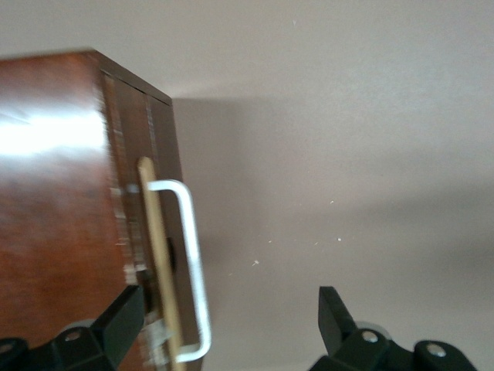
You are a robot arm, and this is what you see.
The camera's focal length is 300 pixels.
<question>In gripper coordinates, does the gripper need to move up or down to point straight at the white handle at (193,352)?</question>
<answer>Down</answer>
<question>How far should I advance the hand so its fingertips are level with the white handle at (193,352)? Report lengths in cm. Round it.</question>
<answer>10 centimetres</answer>
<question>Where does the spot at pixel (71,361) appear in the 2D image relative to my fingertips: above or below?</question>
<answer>Below</answer>
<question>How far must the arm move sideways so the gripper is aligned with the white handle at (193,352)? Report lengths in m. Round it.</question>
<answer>Left 0.04 metres</answer>
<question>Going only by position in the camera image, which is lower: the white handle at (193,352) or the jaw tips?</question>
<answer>The white handle at (193,352)</answer>
